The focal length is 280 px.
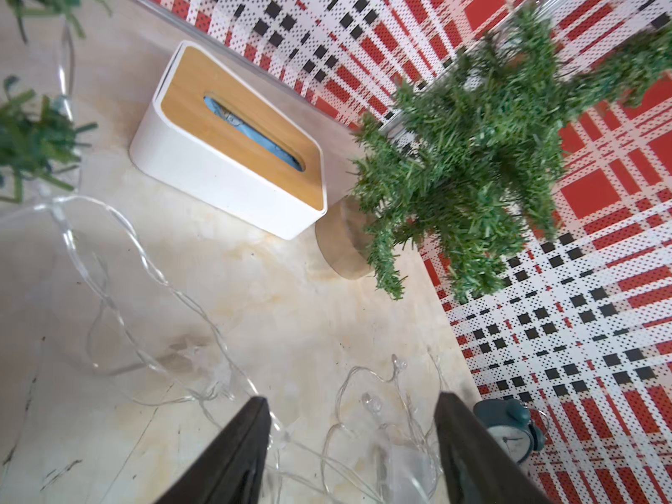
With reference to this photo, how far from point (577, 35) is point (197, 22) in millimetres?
693

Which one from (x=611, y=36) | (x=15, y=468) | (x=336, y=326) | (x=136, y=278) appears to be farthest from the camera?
(x=611, y=36)

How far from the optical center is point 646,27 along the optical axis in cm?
46.8

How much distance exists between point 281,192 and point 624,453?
0.734 metres

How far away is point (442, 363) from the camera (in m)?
0.500

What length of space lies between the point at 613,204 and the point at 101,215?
2.440ft

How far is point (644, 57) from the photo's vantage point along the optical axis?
222 millimetres

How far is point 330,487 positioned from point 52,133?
29.4 centimetres

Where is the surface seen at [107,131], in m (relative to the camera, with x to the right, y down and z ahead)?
(-0.191, -0.095, 0.249)

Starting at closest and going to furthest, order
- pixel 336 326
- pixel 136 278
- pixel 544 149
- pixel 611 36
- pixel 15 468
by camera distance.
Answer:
pixel 15 468 < pixel 136 278 < pixel 544 149 < pixel 336 326 < pixel 611 36

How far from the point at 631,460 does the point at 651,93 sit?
61.6 cm

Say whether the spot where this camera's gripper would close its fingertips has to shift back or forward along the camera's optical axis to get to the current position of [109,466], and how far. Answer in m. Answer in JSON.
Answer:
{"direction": "forward", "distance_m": 0.073}

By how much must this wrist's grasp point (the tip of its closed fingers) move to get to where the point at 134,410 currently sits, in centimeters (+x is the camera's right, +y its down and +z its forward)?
(-13.1, 4.3, 9.0)

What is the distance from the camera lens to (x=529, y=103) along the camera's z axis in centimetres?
25.4

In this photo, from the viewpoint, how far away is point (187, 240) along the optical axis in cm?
25.9

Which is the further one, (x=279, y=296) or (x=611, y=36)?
(x=611, y=36)

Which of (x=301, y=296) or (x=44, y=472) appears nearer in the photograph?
(x=44, y=472)

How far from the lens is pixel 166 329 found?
0.217m

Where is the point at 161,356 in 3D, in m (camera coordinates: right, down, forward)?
(-0.122, 0.069, 0.208)

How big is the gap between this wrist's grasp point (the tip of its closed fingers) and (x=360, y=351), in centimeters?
27.4

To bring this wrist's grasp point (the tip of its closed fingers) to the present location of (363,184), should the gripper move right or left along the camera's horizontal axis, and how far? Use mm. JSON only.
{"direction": "right", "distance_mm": 22}

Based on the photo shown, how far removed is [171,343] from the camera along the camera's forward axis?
216 millimetres

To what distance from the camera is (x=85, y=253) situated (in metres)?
0.203

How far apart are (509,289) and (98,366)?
674 mm

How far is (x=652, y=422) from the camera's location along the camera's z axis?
0.465 meters

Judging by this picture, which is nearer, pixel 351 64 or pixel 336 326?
pixel 336 326

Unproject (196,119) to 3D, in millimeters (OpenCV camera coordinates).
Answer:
(-116, -104, 244)
